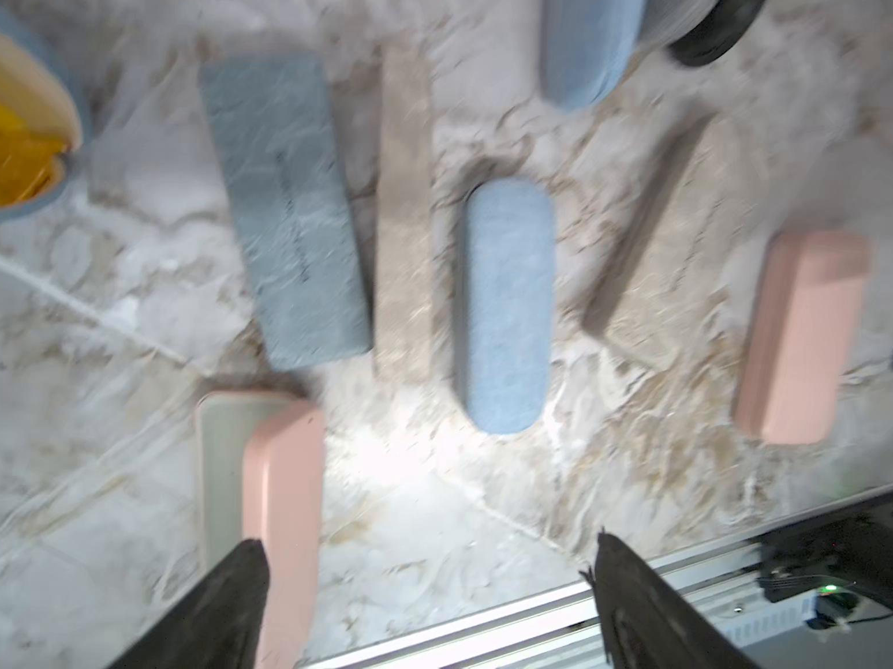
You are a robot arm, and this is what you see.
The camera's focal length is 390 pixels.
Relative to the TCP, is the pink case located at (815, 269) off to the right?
yes
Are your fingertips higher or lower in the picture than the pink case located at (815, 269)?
lower
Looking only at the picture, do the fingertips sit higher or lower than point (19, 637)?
higher
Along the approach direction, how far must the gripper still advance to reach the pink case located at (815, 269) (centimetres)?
23.8 centimetres
